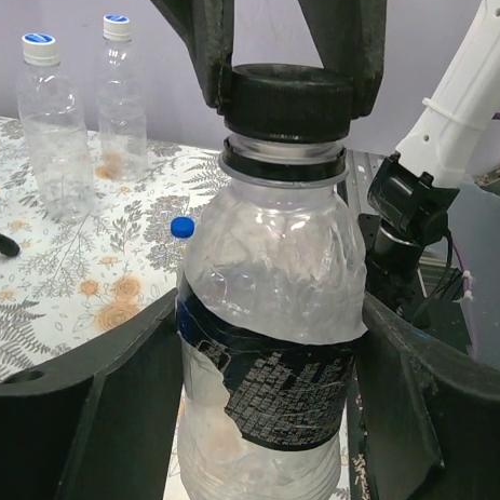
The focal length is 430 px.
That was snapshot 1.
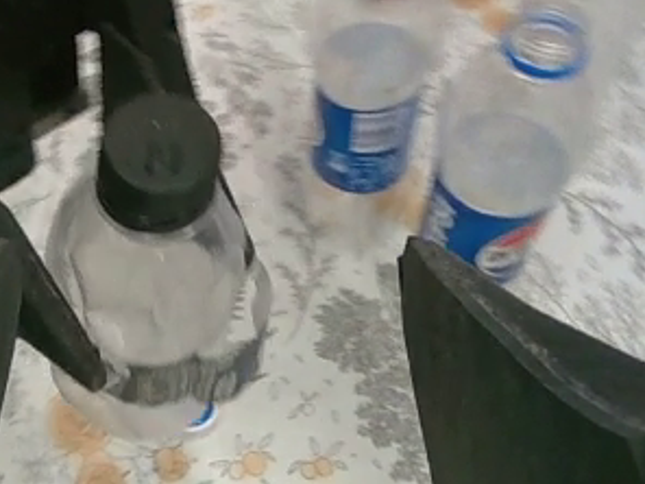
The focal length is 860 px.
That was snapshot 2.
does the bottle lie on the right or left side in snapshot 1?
left

